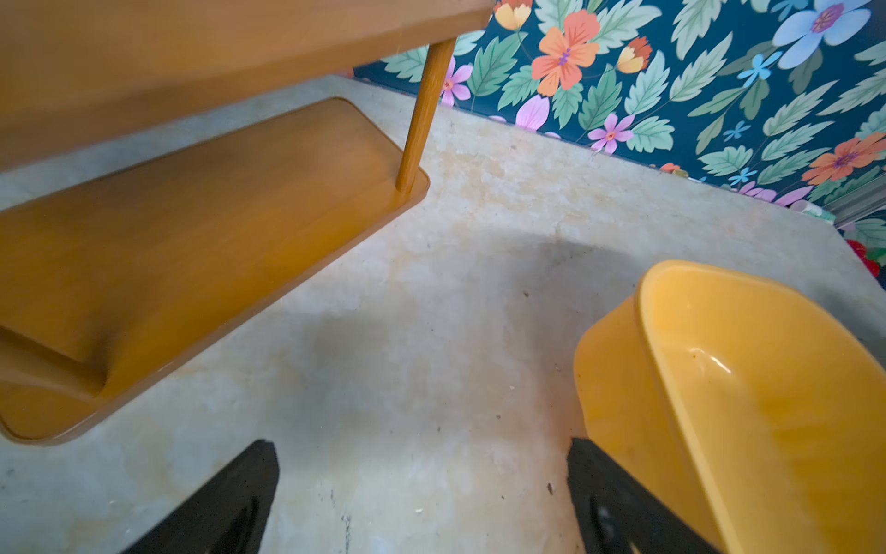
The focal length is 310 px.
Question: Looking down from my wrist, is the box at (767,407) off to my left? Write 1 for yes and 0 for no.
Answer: 0

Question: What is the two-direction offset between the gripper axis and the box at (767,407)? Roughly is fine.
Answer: Move the gripper 10 inches to the right and 4 inches down.

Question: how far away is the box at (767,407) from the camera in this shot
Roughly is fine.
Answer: Looks like 9 inches.

